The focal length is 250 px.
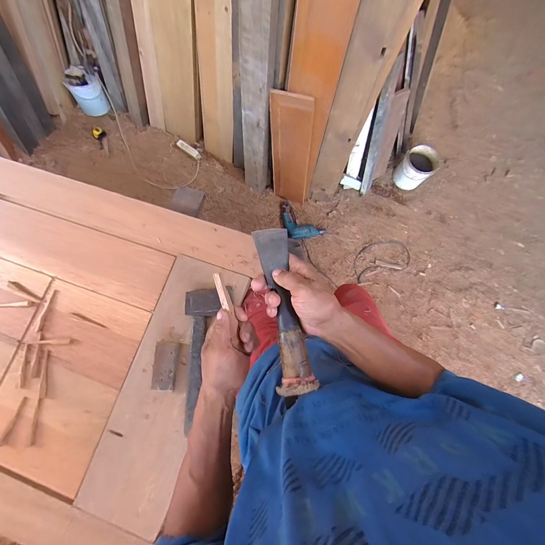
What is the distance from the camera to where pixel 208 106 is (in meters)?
1.350

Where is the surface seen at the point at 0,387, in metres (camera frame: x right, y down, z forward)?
(-0.677, 0.287, 0.631)

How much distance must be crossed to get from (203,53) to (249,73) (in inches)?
16.51

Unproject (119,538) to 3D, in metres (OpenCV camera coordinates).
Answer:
(-0.327, 0.568, 0.541)

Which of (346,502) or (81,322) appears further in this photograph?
(81,322)

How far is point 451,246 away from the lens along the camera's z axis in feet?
4.972

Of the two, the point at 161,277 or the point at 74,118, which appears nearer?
the point at 161,277

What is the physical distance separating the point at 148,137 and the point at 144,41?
46.7 centimetres

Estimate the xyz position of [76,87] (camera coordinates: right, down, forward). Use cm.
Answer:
(-114.0, -107.6, 147.3)

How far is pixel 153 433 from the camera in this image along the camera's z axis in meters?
0.576

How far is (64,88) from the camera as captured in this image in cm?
149.8

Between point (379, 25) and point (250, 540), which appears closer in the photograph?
point (250, 540)

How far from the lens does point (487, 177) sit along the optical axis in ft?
5.149

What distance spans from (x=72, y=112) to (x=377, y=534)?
2257 mm

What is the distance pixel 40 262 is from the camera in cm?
69.1

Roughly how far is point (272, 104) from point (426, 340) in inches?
53.16

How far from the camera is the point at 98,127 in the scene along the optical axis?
5.086ft

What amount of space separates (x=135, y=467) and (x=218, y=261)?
49.9 cm

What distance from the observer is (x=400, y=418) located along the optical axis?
307mm

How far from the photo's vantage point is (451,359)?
1327 millimetres

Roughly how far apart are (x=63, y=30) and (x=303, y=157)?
1.577 m

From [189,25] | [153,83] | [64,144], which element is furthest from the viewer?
[64,144]

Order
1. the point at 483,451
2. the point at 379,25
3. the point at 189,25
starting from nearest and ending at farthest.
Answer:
1. the point at 483,451
2. the point at 379,25
3. the point at 189,25
